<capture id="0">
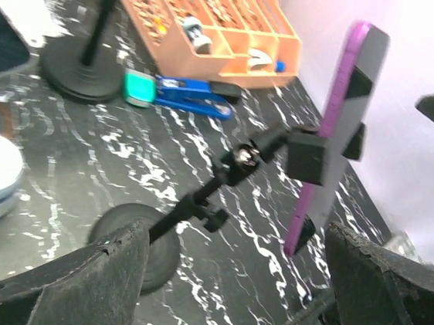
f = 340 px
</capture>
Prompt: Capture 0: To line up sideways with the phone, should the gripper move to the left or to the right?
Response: right

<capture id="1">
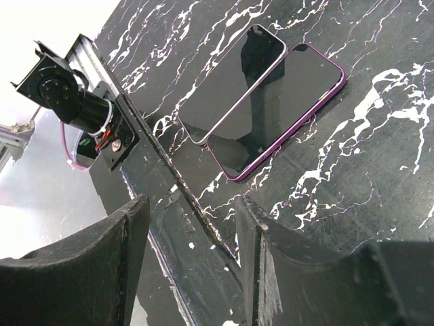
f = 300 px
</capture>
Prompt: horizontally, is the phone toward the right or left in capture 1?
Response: right

